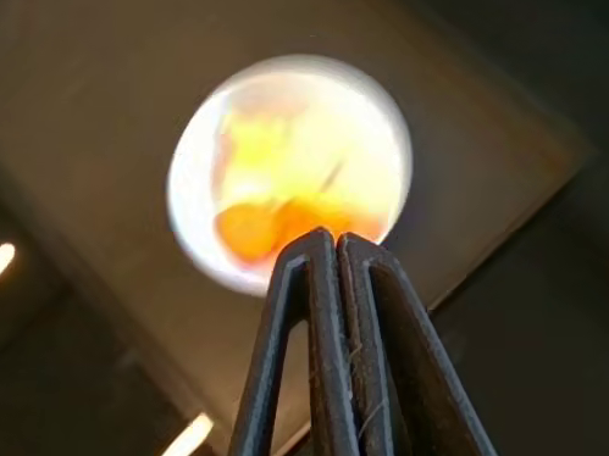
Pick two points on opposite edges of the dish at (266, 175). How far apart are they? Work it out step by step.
Physical size ≈ 12.9 cm
Opposite edges: (170, 220), (401, 115)
Apparent size = sqrt((401 - 170)^2 + (220 - 115)^2) = 254 px
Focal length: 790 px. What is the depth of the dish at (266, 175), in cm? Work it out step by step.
Depth = focal length * physical size / apparent size = 790 * 12.9 / 254 = 40.1 cm
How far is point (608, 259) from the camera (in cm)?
40.4
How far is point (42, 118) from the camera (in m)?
0.476
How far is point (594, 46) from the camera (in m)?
0.423
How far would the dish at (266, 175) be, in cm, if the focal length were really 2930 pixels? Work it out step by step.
Depth = focal length * physical size / apparent size = 2930 * 12.9 / 254 = 148.8 cm
